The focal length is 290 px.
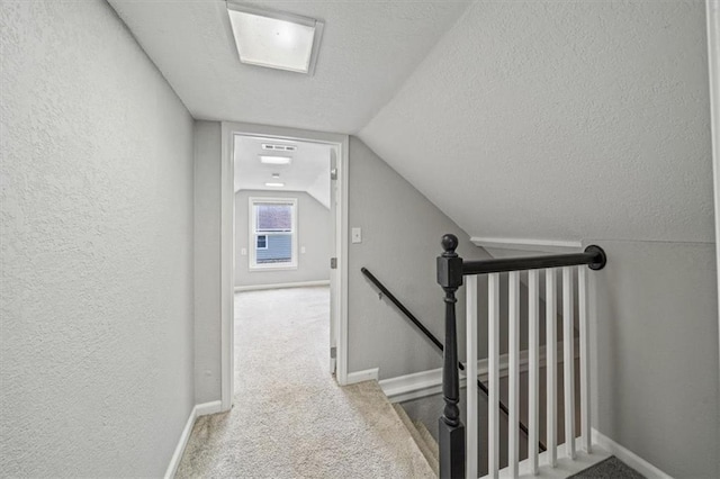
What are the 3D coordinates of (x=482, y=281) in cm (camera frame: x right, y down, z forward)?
(113, 39, 266)

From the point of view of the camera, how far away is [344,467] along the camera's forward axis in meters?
1.50

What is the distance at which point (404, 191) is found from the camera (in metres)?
2.36

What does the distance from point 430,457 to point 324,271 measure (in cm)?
484

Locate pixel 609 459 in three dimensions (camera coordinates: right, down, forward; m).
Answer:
(1.27, 1.12, 1.46)

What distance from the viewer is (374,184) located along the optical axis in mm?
2262

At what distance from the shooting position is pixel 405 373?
2350 millimetres

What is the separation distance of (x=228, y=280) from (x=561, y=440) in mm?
3139

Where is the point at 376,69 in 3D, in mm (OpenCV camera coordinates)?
(73, -762, 1285)

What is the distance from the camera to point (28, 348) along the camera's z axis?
640 mm

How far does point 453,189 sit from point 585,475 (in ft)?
5.40

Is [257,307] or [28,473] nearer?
[28,473]

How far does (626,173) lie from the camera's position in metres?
1.15

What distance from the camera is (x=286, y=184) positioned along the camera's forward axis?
5.45 metres

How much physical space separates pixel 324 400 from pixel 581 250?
191 centimetres

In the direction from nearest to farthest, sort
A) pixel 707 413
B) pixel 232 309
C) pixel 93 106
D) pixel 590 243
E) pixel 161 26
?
pixel 93 106 < pixel 161 26 < pixel 707 413 < pixel 590 243 < pixel 232 309

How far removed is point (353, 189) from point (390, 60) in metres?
1.06

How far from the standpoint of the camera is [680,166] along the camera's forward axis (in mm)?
1006

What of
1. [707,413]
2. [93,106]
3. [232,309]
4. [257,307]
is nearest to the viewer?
[93,106]

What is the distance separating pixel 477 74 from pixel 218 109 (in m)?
1.45

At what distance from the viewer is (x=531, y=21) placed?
900 millimetres

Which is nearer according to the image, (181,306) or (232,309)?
(181,306)

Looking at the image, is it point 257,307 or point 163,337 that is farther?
point 257,307
